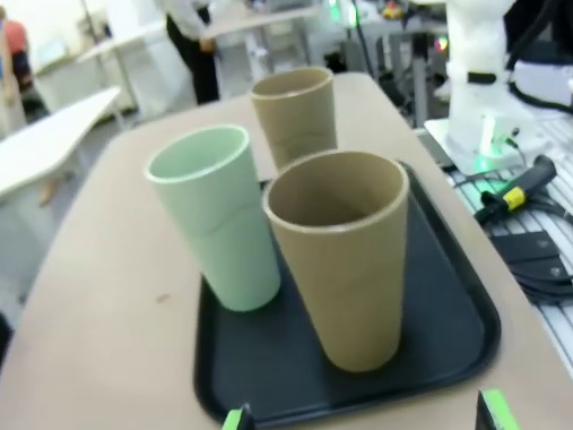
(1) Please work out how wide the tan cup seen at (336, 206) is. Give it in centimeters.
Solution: 7.2
